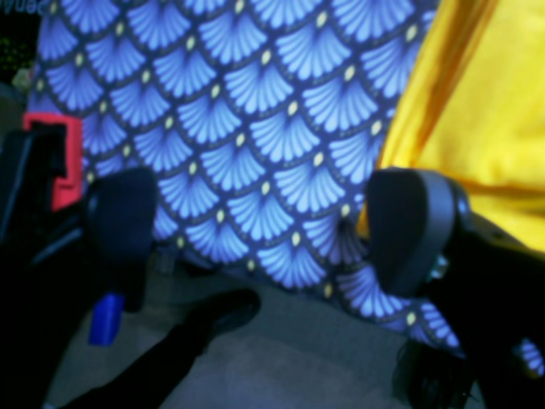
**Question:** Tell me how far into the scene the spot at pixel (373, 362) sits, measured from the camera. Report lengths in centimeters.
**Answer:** ~94.1 cm

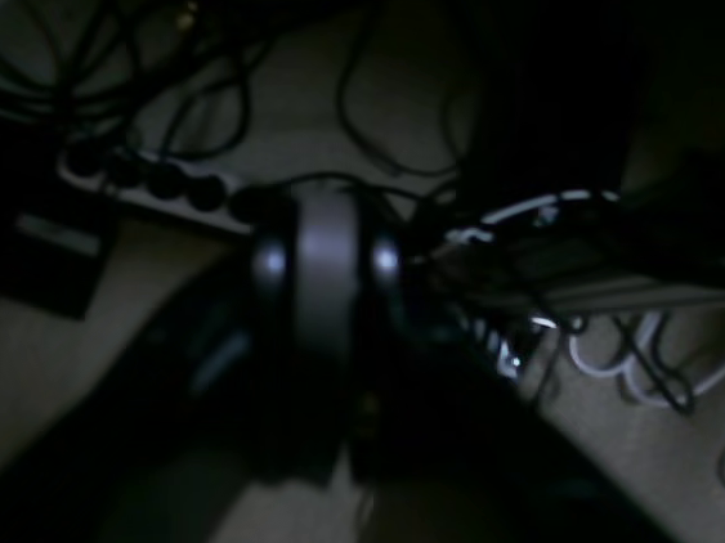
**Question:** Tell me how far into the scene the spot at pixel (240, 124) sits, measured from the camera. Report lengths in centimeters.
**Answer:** ~58.7 cm

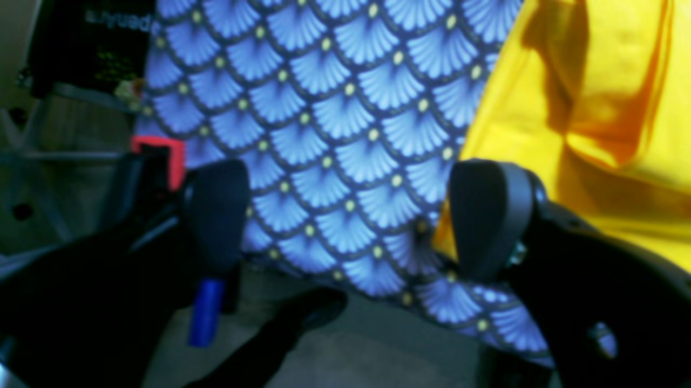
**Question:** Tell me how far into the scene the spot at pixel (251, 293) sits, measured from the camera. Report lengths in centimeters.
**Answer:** ~108.6 cm

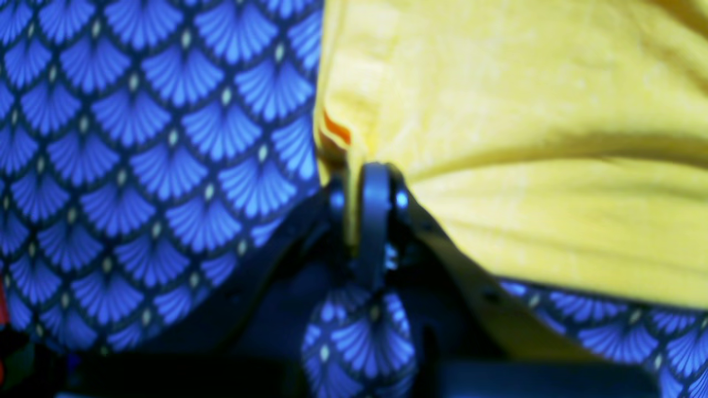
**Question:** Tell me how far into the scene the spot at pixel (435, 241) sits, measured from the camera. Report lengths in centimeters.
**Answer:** ~8.2 cm

